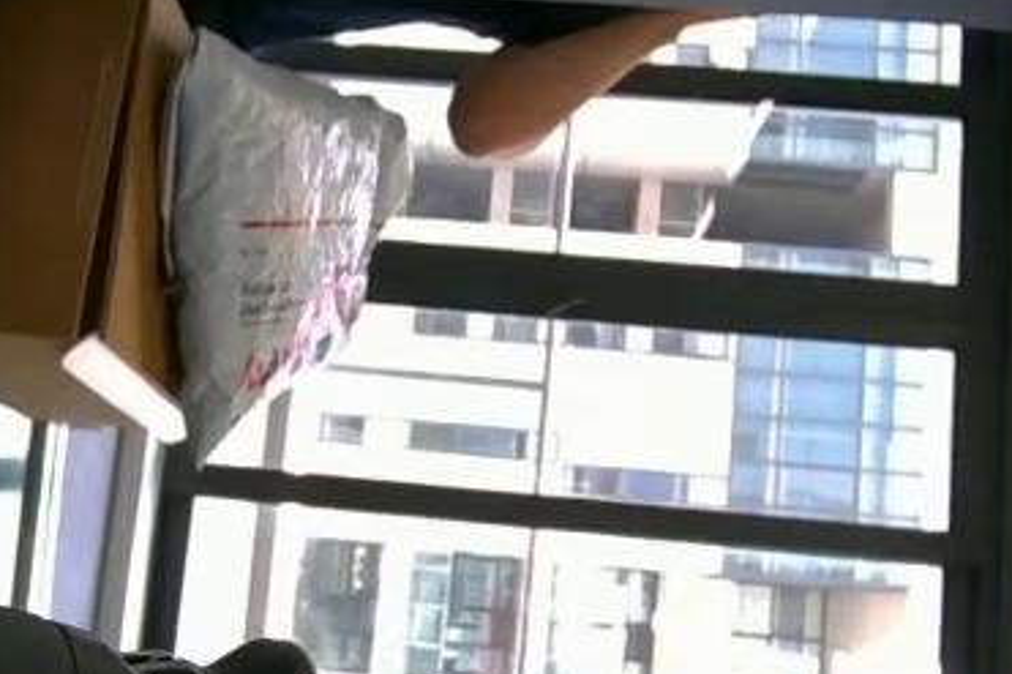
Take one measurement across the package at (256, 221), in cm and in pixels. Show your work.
True size ≈ 21.1 cm
Endpoints: (182, 401), (314, 84)
Size in the image = √((314 − 182)² + (401 − 84)²) = 343 px
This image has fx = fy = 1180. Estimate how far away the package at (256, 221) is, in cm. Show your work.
Depth = focal length × true size ÷ size in the image = 1180 × 21.1 ÷ 343 = 72.6 cm
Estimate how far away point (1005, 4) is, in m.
0.58
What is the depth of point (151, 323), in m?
0.66
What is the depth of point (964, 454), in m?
3.16
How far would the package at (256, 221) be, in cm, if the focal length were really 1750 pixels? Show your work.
Depth = focal length × true size ÷ size in the image = 1750 × 21.1 ÷ 343 = 107.7 cm
